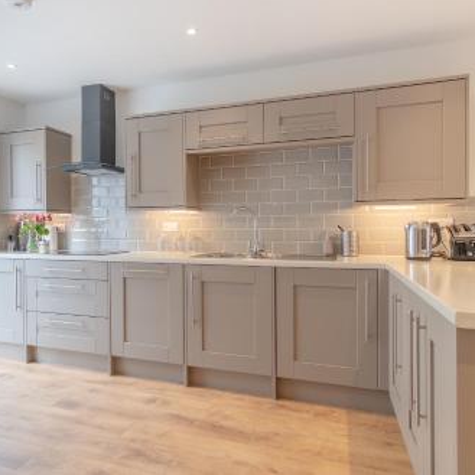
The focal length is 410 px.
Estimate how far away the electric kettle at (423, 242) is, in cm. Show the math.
Edges: (423, 221), (423, 259)
Actual span: about 24.1 cm
Span in the image = 259 - 221 = 38 px
Distance = focal length * actual span / span in the image = 410 * 24.1 / 38 = 260.0 cm
